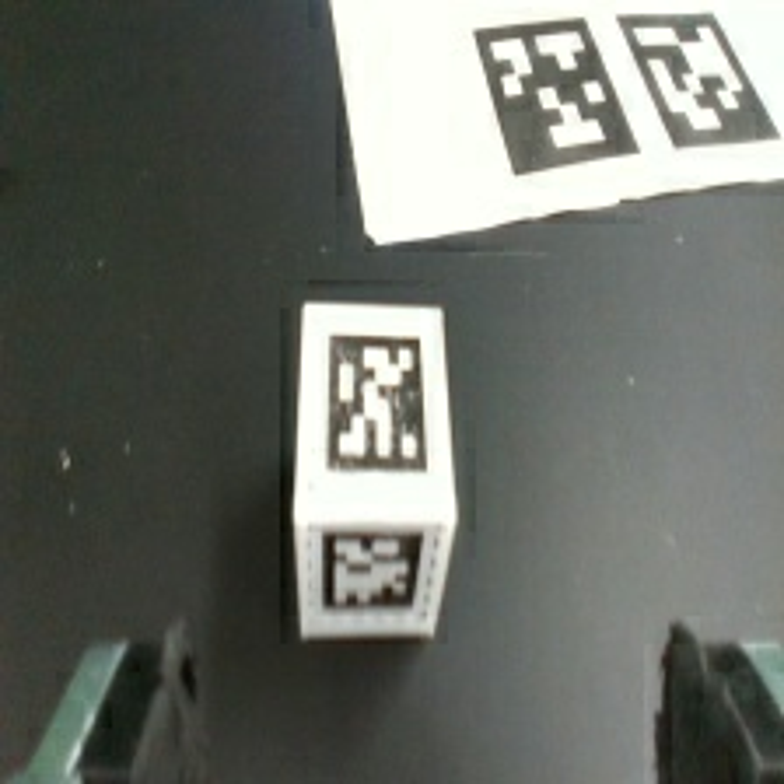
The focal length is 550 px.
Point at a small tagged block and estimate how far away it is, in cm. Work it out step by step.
Location: (372, 488)
Edge pixels: (299, 470), (453, 470)
Apparent span = 453 - 299 = 154 px
Physical span ~ 3.0 cm
Depth = focal length * physical span / apparent span = 550 * 3.0 / 154 = 10.7 cm
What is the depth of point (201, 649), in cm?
12.2
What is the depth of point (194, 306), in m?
0.155
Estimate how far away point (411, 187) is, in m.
0.180
